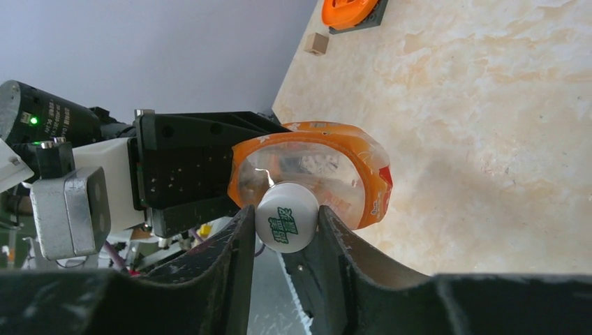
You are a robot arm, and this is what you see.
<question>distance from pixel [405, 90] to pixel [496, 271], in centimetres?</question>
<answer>Straight line: 22.5 centimetres.</answer>
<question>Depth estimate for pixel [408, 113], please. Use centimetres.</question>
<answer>Its depth is about 36.6 centimetres.</answer>
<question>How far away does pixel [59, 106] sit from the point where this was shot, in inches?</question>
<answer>It's about 8.3 inches away.</answer>
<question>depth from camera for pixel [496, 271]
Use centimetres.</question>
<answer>About 25.3 centimetres from the camera.</answer>
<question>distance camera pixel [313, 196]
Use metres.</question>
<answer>Around 0.143 metres.</answer>
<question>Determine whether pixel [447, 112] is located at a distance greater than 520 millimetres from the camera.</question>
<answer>no</answer>
